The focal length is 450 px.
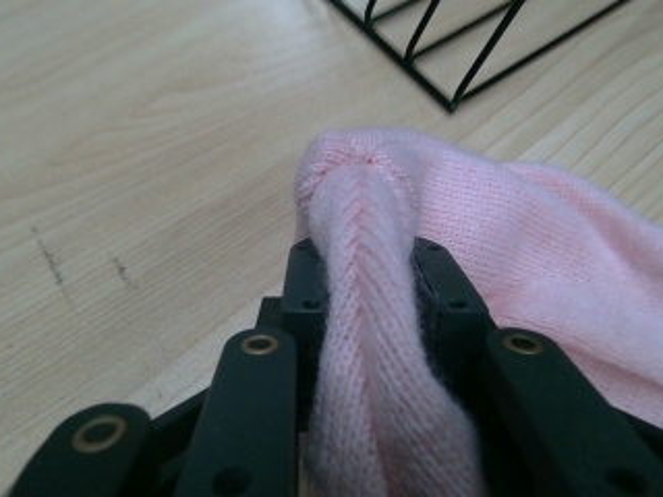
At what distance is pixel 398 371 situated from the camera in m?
0.077

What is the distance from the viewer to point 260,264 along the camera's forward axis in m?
0.171

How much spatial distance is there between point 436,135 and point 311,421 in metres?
0.149

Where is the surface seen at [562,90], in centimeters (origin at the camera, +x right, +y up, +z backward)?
(10.6, 7.3, -20.7)

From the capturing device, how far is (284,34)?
22.0 centimetres

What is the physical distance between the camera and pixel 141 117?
19.9 centimetres

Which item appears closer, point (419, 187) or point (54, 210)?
point (419, 187)

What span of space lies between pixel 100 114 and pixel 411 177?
0.508 feet

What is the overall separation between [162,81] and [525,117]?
16.6 centimetres

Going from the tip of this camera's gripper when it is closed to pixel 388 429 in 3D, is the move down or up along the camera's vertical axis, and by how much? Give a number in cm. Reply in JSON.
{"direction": "down", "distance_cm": 2.3}

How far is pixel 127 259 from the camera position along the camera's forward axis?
6.73 inches

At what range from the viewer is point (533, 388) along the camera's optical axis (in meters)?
0.063

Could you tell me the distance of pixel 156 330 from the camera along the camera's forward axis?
160 millimetres

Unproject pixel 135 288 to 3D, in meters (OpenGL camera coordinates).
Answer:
(-0.073, -0.015, -0.166)

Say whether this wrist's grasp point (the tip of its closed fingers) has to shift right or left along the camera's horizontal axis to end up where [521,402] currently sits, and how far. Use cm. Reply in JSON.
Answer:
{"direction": "right", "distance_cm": 1.9}

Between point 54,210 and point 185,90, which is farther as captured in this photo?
point 185,90

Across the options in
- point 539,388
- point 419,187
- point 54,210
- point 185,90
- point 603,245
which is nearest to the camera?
point 539,388

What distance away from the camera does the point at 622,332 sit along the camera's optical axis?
0.141 m

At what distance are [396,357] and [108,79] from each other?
200 millimetres

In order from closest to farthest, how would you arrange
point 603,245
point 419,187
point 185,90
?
point 419,187 → point 603,245 → point 185,90

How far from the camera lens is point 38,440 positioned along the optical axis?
0.145 metres

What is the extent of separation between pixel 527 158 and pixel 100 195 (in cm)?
17.9

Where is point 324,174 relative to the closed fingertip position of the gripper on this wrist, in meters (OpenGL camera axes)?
(-0.008, 0.026, 0.000)

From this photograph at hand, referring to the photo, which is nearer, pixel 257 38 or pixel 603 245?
pixel 603 245

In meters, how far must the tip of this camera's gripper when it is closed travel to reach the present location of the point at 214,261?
0.077

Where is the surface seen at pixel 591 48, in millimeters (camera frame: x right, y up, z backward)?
(125, 97, -219)
